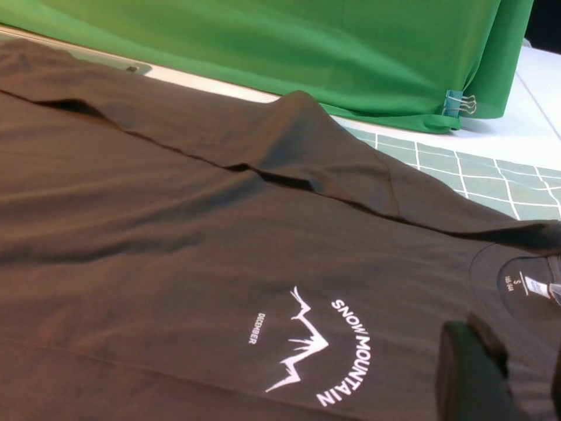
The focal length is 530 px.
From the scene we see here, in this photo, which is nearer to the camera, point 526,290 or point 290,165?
point 526,290

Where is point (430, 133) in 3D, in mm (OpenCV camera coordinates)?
(184, -94, 638)

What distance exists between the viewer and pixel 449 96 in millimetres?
635

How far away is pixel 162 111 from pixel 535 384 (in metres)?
0.41

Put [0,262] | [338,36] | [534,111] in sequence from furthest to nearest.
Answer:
[534,111], [338,36], [0,262]

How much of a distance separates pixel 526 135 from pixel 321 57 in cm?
29.0

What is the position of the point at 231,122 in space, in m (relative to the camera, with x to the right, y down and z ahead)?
(-0.049, -0.088, 0.540)

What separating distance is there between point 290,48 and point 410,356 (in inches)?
17.27

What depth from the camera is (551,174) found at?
567 millimetres

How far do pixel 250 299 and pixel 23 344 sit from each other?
0.407 ft

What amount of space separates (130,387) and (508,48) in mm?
541

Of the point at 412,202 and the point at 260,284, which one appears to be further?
the point at 412,202

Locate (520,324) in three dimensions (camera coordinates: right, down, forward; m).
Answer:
(0.159, 0.076, 0.339)

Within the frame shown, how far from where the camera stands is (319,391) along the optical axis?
279mm

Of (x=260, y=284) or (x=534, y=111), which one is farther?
(x=534, y=111)

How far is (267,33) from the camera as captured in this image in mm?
634

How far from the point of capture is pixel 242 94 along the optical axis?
64.7 cm

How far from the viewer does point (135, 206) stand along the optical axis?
1.314ft

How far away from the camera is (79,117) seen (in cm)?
50.7

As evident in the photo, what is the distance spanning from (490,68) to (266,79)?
26.9cm

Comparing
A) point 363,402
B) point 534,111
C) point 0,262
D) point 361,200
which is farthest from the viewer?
point 534,111

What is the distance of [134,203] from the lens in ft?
1.32

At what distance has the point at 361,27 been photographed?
611mm
